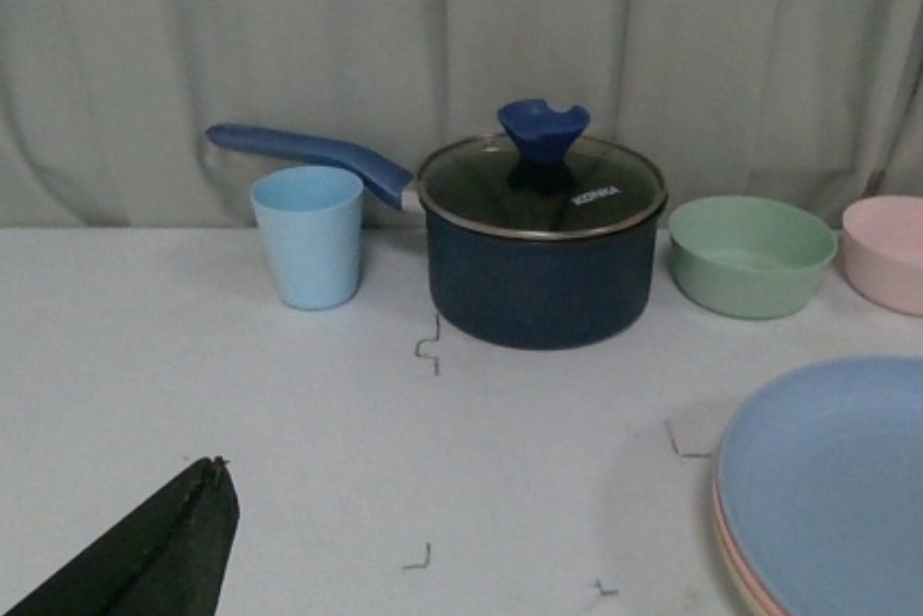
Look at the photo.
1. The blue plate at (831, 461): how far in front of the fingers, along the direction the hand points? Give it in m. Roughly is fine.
about 0.27 m
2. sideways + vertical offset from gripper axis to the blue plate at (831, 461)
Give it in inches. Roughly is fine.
right: 7 in / down: 9 in
